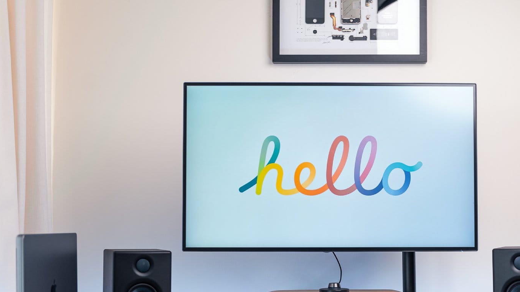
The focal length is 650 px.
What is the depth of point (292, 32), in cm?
183.0
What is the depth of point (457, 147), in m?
1.58
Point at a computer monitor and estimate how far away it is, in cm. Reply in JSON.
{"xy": [329, 168], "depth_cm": 158.3}
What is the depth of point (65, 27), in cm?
185.2
